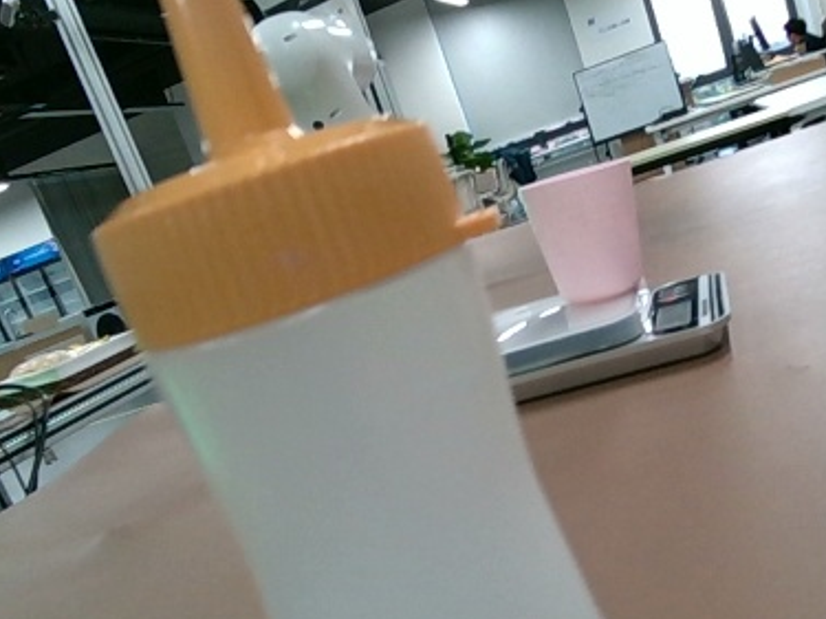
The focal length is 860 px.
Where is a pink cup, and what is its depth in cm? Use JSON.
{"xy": [582, 212], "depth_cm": 53.7}
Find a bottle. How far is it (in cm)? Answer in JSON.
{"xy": [298, 289], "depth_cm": 10.5}
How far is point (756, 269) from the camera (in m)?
0.663
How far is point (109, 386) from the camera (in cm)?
171.9
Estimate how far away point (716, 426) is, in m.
0.395
